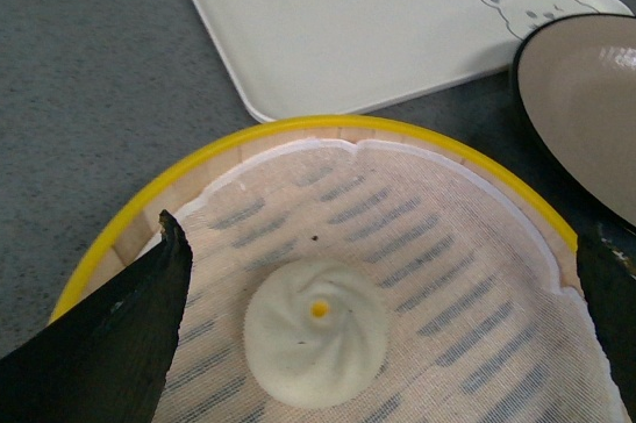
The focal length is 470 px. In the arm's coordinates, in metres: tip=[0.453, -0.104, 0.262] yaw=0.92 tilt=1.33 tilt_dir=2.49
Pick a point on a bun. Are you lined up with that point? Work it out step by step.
Bun: at (316, 331)
Spot straight below the gripper: (349, 404)
Gap right in the picture ≈ -0.013 m
Gap up in the picture ≈ 0.020 m
Picture right, in the arm's axes = (cos(yaw), sin(yaw)) = (cos(0.92), sin(0.92)) = (0.606, 0.796)
Picture up, in the arm's axes = (-sin(yaw), cos(yaw)) = (-0.796, 0.606)
Move = gap right · picture right + gap up · picture up = -0.013 · (0.606, 0.796) + 0.020 · (-0.796, 0.606) = (-0.024, 0.002) m
New position = tip + move = (0.453, -0.104) + (-0.024, 0.002) = (0.429, -0.102) m
Distance to move = √((-0.024)² + 0.002²) = 0.024 m
Lined up (within 0.02 m)? 0.024 ≥ 0.02, so no
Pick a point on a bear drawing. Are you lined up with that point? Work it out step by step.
Bear drawing: at (537, 5)
Spot straight below the gripper: (349, 404)
Gap right in the picture ≈ 0.186 m
Gap up in the picture ≈ 0.362 m
Picture right, in the arm's axes = (cos(yaw), sin(yaw)) = (cos(0.92), sin(0.92)) = (0.606, 0.796)
Picture up, in the arm's axes = (-sin(yaw), cos(yaw)) = (-0.796, 0.606)
Move = gap right · picture right + gap up · picture up = 0.186 · (0.606, 0.796) + 0.362 · (-0.796, 0.606) = (-0.175, 0.367) m
New position = tip + move = (0.453, -0.104) + (-0.175, 0.367) = (0.278, 0.263) m
Distance to move = √((-0.175)² + 0.367²) = 0.407 m
Lined up (within 0.02 m)? 0.407 ≥ 0.02, so no
